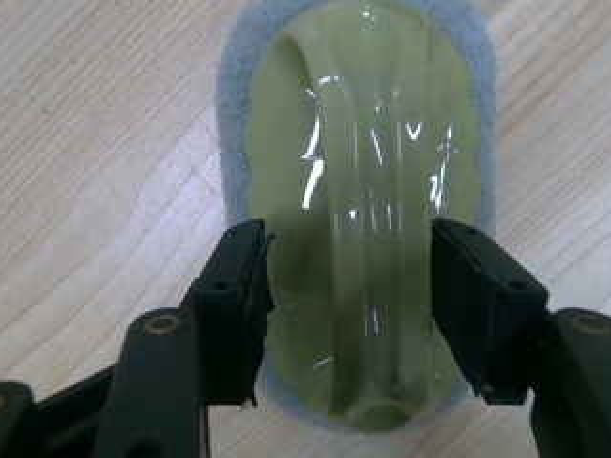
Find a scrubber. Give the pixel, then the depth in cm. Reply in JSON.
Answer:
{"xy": [363, 191], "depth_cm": 9.0}

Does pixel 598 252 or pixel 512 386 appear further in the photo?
pixel 598 252

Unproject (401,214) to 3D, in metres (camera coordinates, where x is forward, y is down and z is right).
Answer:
(0.091, -0.003, 0.021)

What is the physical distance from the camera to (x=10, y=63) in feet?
0.439

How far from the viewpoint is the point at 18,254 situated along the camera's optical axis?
14.4 cm

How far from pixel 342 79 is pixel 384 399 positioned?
0.072 m

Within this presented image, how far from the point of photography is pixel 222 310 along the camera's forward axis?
71mm

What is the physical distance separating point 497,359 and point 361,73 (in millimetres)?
63

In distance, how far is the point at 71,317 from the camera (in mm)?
147

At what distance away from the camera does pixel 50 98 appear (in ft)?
0.444

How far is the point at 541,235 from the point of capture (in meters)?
0.138

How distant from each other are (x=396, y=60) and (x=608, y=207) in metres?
0.096

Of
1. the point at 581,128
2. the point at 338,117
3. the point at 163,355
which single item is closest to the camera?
the point at 163,355

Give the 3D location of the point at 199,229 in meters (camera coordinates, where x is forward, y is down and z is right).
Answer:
(0.141, 0.000, -0.036)

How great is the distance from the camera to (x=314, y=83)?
0.089 meters

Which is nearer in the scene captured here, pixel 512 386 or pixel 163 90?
pixel 512 386

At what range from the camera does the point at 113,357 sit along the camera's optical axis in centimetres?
14.9
